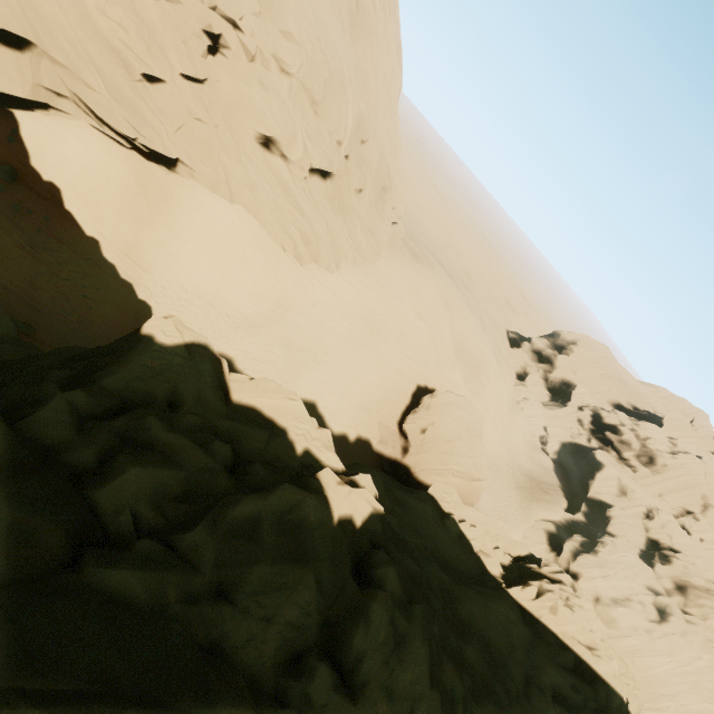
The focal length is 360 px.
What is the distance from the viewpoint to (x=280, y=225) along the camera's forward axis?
84.3 ft

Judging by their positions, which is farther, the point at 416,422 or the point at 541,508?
the point at 541,508

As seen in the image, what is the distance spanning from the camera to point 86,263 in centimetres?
1758

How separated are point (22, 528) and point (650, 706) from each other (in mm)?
42690

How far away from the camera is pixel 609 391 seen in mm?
69750

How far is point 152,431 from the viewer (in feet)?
22.3

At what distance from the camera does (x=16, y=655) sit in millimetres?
2965

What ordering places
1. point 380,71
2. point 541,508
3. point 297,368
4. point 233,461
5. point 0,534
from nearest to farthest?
1. point 0,534
2. point 233,461
3. point 297,368
4. point 380,71
5. point 541,508

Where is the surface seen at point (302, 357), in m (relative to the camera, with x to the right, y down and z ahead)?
(-3.97, 0.04, 26.20)

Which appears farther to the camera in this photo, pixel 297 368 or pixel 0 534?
pixel 297 368

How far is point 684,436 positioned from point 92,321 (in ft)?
256

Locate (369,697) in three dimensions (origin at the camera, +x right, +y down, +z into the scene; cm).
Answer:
(20, 530, 555)

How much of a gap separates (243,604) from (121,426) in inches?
153

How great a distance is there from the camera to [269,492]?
6117 mm

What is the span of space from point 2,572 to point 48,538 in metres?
0.63

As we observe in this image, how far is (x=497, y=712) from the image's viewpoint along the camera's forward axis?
8.55 meters

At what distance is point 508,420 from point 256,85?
4910cm

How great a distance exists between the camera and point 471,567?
52.9 ft

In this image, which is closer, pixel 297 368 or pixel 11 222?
pixel 11 222

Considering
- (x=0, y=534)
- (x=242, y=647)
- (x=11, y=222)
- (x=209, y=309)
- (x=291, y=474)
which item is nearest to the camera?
(x=0, y=534)

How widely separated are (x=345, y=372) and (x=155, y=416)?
21.5m

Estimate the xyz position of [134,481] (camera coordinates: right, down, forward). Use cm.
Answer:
(-357, 199, 572)

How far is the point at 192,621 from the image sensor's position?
467 centimetres
